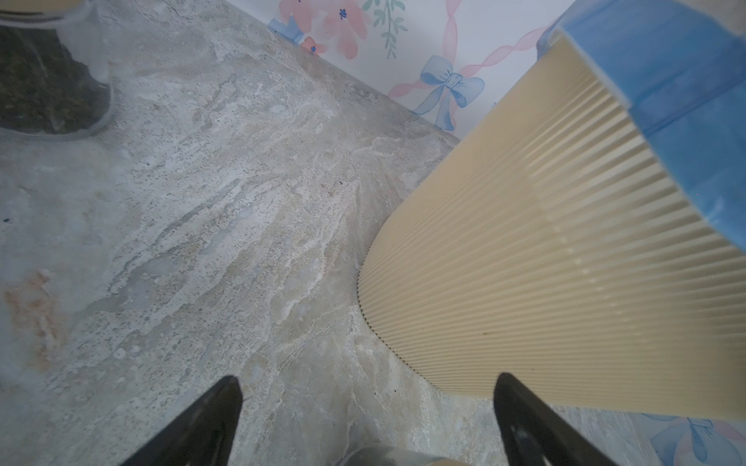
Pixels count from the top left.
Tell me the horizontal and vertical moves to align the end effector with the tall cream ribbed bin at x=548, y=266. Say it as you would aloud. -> Right by nine centimetres, up by two centimetres.
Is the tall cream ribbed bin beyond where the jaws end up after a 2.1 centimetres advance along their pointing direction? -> Yes.
